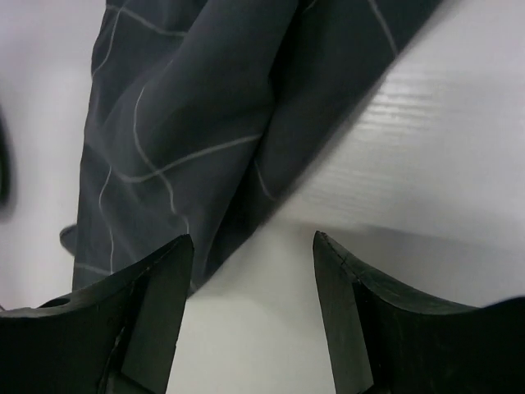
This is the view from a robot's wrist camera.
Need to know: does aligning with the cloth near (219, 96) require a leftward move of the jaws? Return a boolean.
True
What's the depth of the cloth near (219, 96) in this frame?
14.1 centimetres.
